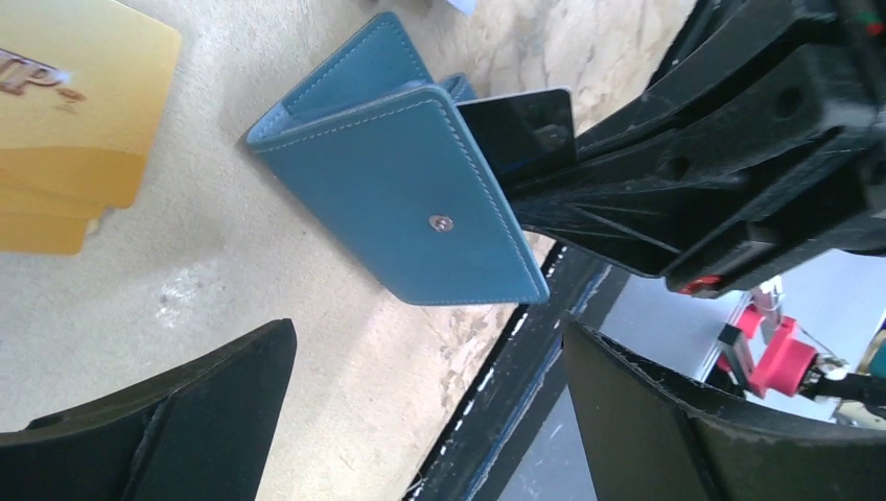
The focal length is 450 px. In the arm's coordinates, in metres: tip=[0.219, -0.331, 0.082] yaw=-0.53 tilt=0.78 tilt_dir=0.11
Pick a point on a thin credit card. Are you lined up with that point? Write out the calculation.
Thin credit card: pixel (521, 125)
Spot straight below the gripper: (328, 257)
Gap right in the picture ≈ 0.040 m
Gap up in the picture ≈ 0.062 m
Picture right, in the arm's axes = (cos(yaw), sin(yaw)) = (cos(-0.53), sin(-0.53)) = (0.863, -0.506)
Picture up, in the arm's axes = (-sin(yaw), cos(yaw)) = (0.506, 0.863)
Move = gap right × picture right + gap up × picture up = 0.040 × (0.863, -0.506) + 0.062 × (0.506, 0.863) = (0.066, 0.033) m
Target = tip + move = (0.219, -0.331) + (0.066, 0.033) = (0.285, -0.298) m
Length of the move = √(0.066² + 0.033²) = 0.074 m
Lined up (within 0.02 m)? 0.074 ≥ 0.02, so no
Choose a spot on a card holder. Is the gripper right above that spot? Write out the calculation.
Card holder: pixel (364, 143)
Spot straight below the gripper: (328, 257)
Gap right in the picture ≈ -0.007 m (as if seen from straight overhead; perspective puts the point's pixel right of the landing spot)
Gap up in the picture ≈ 0.057 m
Picture right, in the arm's axes = (cos(yaw), sin(yaw)) = (cos(-0.53), sin(-0.53)) = (0.863, -0.506)
Picture up, in the arm's axes = (-sin(yaw), cos(yaw)) = (0.506, 0.863)
Move = gap right × picture right + gap up × picture up = -0.007 × (0.863, -0.506) + 0.057 × (0.506, 0.863) = (0.023, 0.053) m
Target = tip + move = (0.219, -0.331) + (0.023, 0.053) = (0.242, -0.278) m
Length of the move = √(0.023² + 0.053²) = 0.058 m
Lined up (within 0.02 m)? 0.058 ≥ 0.02, so no
